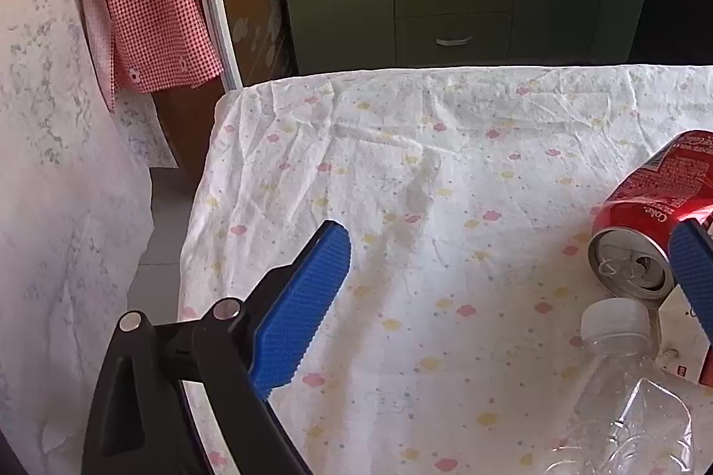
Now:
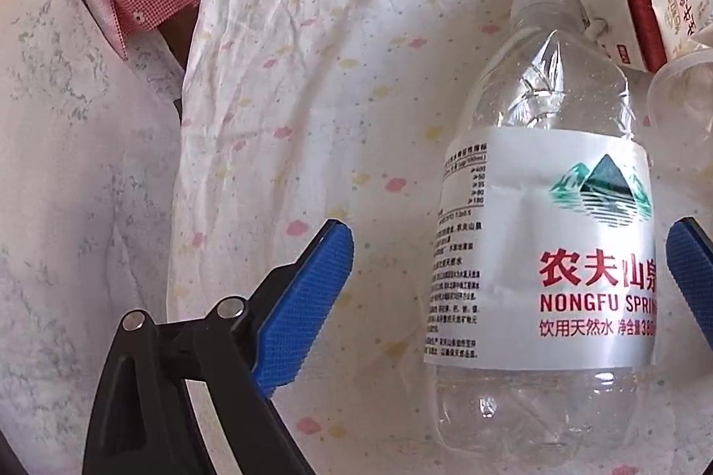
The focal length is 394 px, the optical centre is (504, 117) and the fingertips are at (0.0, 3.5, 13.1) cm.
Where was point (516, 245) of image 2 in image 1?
out of view
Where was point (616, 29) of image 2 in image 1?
[685, 358]
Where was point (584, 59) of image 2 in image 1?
[660, 402]
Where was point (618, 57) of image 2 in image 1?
[677, 376]
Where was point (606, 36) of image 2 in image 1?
[673, 361]
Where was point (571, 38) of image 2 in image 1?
[651, 382]
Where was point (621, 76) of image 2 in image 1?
[686, 414]
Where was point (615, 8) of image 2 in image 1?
[692, 348]
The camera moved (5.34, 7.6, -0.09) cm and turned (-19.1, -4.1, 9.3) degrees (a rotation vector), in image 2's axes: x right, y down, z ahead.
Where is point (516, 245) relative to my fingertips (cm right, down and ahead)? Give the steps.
In image 1: out of view, so can't triangulate
Depth ~ 9.2 cm
Right of the camera = (x - centre x) * depth / focal length = (516 - 504) * 9.2 / 394 = 0.3 cm
Down from the camera = (y - centre y) * depth / focal length = (245 - 117) * 9.2 / 394 = 3.0 cm
Offset = (right, down, depth) - fingertips = (0.3, 3.0, 9.2) - (0.0, 3.5, 13.1) = (0.3, -0.5, -3.9) cm
Between the fingers? maybe
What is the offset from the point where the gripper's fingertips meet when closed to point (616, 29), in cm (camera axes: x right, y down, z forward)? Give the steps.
In image 1: (685, 358)
Lens distortion: too large to triangulate
Depth ~ 14.8 cm
Right of the camera ~ 4.4 cm
Down from the camera ~ -3.5 cm
Offset = (right, down, depth) - fingertips = (4.4, -3.5, 14.8) - (0.0, 3.5, 13.1) = (4.4, -7.0, 1.7) cm
Between the fingers? no
